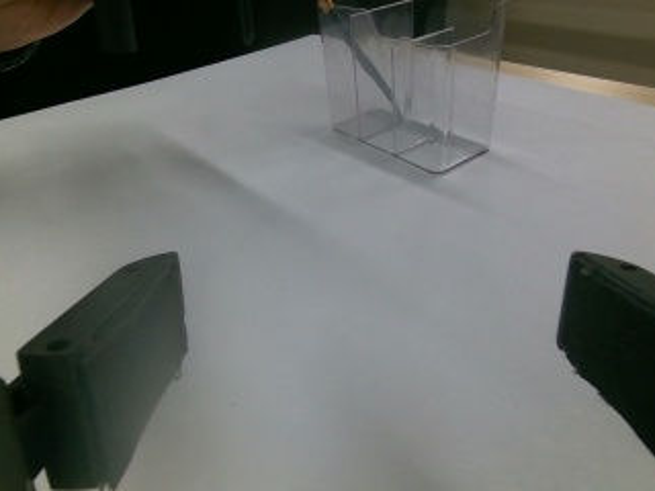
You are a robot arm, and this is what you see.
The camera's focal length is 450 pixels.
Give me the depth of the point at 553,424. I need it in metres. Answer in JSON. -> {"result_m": 0.156}
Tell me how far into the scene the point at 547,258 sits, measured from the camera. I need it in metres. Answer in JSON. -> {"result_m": 0.224}
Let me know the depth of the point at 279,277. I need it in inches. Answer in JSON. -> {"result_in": 9.4}
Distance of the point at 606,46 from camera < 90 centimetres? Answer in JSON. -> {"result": false}
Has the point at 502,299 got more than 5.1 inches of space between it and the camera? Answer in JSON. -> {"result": true}
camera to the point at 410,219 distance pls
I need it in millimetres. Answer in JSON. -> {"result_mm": 266}
